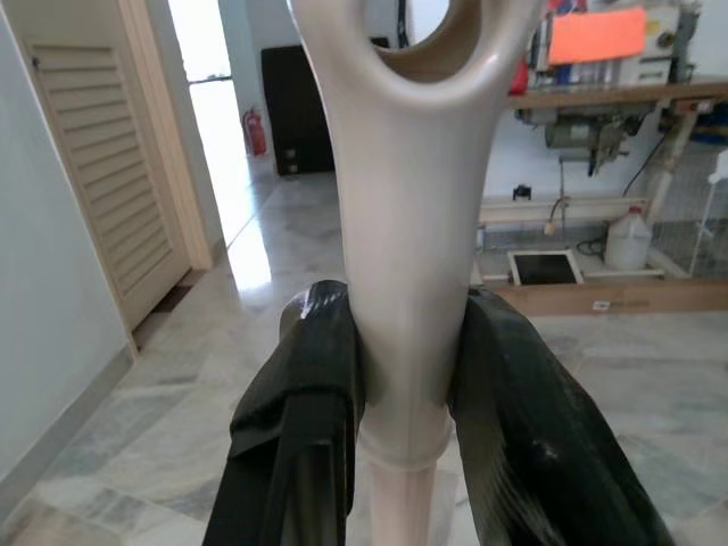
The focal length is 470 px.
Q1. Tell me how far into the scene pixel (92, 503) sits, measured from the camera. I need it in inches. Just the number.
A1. 38.7

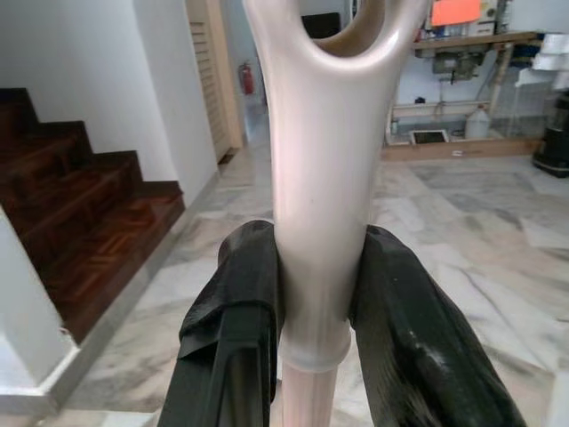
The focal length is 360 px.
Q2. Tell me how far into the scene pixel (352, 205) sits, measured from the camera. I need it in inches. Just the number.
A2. 2.8

